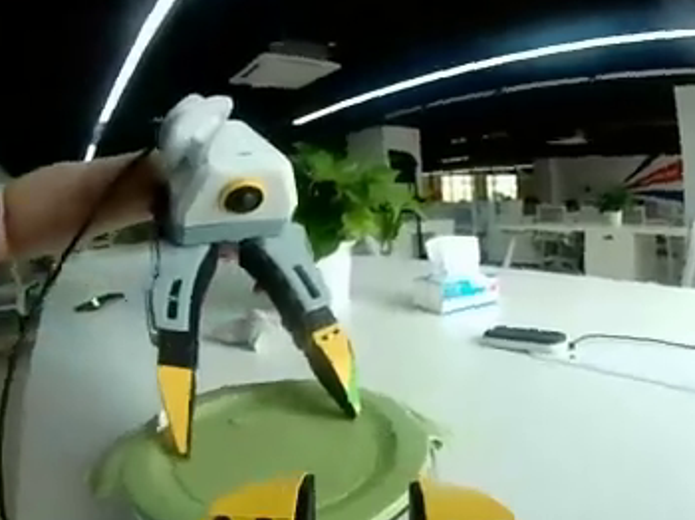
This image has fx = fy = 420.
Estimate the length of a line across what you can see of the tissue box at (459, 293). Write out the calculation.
Actual size: about 15.8 cm
Edge pixels: (415, 295), (496, 292)
Size in pixels = sqrt((496 - 415)^2 + (295 - 292)^2) = 81 px
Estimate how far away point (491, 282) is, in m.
0.79
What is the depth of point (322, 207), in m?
0.70
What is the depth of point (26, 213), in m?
0.27
